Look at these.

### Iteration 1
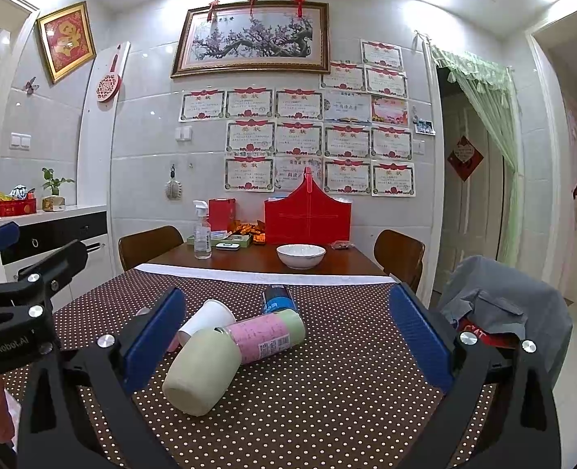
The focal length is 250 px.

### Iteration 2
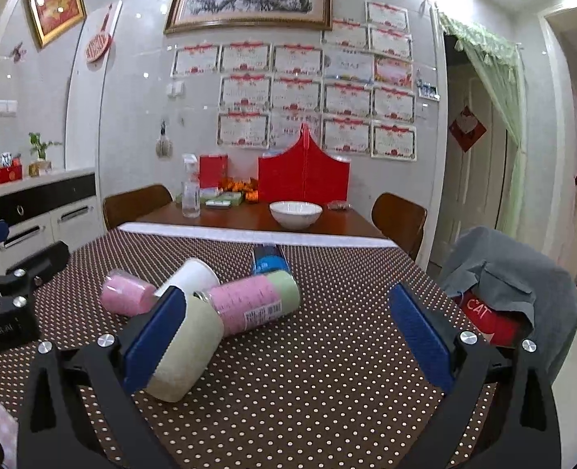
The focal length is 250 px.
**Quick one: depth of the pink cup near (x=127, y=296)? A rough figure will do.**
About 0.29 metres.

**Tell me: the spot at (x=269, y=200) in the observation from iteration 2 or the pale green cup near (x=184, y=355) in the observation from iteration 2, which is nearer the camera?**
The pale green cup near (x=184, y=355) in the observation from iteration 2.

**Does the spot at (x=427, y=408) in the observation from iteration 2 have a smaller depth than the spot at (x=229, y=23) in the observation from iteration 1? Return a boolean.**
True

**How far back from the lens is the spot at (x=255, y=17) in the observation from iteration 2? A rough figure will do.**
About 1.00 metres.

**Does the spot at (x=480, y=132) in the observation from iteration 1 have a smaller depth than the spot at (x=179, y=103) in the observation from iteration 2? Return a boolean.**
False

